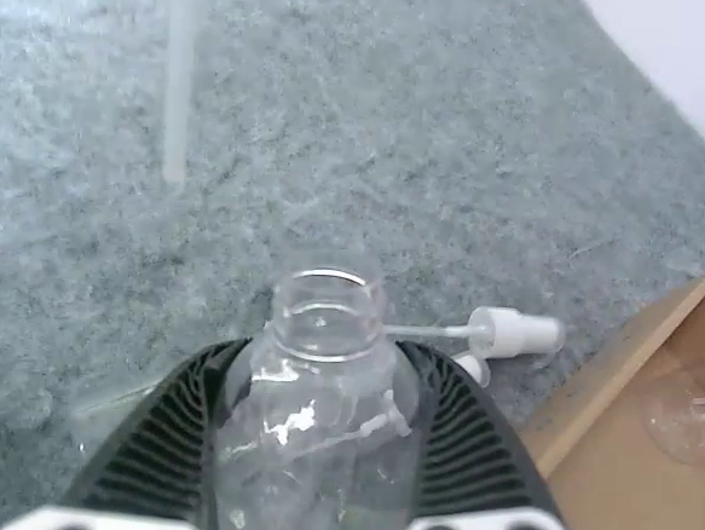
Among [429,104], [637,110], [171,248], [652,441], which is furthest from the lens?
[637,110]

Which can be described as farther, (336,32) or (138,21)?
(336,32)

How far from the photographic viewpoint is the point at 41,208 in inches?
8.80

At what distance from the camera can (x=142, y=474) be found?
0.281ft

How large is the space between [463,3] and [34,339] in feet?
1.073

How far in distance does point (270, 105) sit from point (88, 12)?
0.101m

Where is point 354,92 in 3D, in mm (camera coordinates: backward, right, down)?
(-303, 1, -96)

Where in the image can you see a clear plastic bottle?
[317,393]

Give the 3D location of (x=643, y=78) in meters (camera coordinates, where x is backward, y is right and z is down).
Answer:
(-0.397, 0.212, -0.136)

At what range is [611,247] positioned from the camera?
0.309 m

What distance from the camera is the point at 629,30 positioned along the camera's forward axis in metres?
0.399

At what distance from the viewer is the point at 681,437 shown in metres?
0.262

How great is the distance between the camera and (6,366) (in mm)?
195

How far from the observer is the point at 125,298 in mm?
218

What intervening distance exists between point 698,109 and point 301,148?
0.294 metres

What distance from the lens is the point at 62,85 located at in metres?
0.251

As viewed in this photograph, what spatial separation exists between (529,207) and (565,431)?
0.145m

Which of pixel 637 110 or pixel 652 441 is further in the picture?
pixel 637 110
